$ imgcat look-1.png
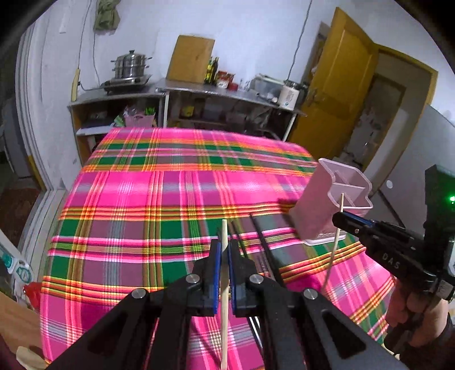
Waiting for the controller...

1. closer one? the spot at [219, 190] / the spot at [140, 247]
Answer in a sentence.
The spot at [140, 247] is the nearer one.
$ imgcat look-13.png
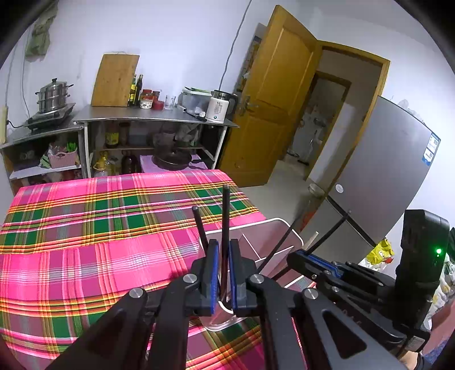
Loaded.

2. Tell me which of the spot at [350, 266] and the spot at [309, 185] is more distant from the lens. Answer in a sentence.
The spot at [309, 185] is deeper.
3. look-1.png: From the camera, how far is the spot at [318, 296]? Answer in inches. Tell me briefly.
Maybe 2.4 inches.
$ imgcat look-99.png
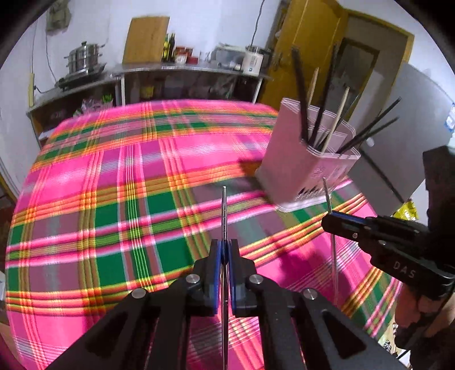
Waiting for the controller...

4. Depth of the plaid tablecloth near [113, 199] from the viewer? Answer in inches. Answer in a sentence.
The camera is 8.3 inches from the plaid tablecloth near [113, 199].
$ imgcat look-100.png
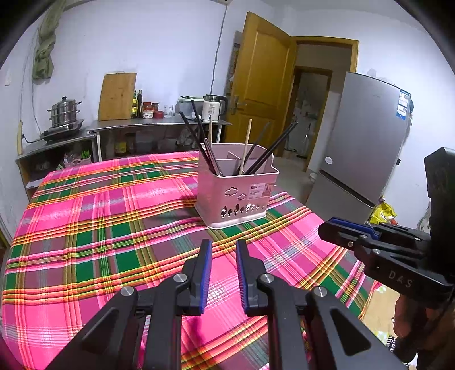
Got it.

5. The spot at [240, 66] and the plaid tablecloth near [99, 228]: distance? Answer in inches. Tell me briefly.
Around 65.5 inches, point to point.
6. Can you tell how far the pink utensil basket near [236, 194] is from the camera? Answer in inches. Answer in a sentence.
The pink utensil basket near [236, 194] sits about 12.5 inches away.
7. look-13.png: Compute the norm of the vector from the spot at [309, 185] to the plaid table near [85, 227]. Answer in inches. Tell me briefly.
Somewhere around 121.2 inches.
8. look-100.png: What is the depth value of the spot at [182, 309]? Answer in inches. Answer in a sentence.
That's 2.5 inches.
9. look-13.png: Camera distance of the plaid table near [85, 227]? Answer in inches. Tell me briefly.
Looks like 11.0 inches.
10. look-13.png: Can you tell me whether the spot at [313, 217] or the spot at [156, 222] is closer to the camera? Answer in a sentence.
The spot at [156, 222] is nearer.
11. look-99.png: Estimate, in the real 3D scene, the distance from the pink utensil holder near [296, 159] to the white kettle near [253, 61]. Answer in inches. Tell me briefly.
approx 48.0 inches
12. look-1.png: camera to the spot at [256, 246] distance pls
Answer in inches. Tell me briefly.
About 11.4 inches from the camera.
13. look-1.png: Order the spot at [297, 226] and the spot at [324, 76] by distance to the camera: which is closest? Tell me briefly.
The spot at [297, 226], I think.
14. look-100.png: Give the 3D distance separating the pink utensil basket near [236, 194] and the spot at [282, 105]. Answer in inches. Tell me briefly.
Around 77.7 inches.
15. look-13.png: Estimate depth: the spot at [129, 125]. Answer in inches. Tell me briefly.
Roughly 45.5 inches from the viewpoint.
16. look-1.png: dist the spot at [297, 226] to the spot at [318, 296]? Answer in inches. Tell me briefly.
Roughly 11.8 inches.
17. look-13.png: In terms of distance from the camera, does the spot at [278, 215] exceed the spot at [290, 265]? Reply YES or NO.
YES
